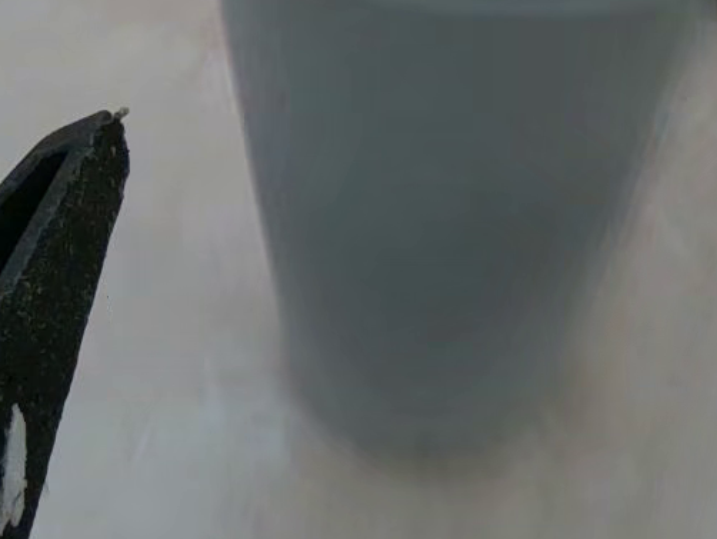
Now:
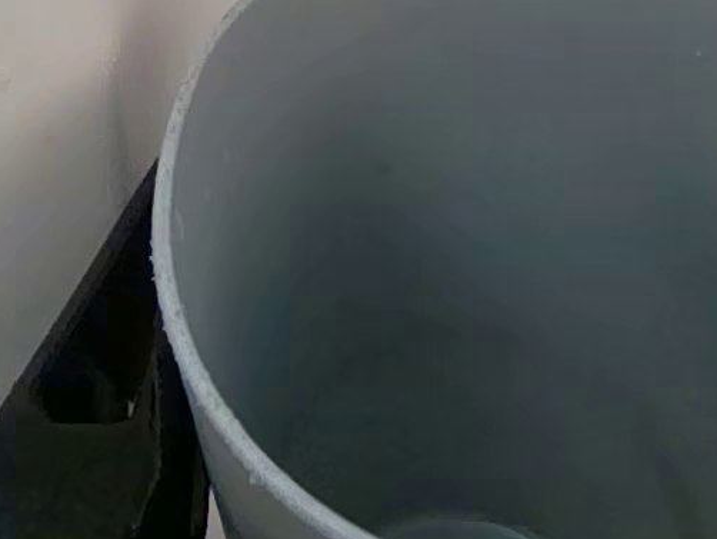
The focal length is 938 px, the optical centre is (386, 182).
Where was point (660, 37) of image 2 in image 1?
out of view
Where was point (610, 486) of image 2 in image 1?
out of view
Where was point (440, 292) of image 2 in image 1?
out of view
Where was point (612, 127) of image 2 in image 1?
out of view
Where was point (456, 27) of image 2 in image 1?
out of view
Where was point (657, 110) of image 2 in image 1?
out of view
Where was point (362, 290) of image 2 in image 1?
out of view
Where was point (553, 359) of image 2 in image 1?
out of view
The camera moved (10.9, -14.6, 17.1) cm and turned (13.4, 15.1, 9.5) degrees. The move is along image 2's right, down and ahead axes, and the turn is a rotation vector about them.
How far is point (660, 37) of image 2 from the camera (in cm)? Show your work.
In image 1: out of view, so can't triangulate
Depth by eye ≈ 11.9 cm
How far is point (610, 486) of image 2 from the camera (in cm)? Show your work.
In image 1: out of view, so can't triangulate
Depth by eye ≈ 15.2 cm
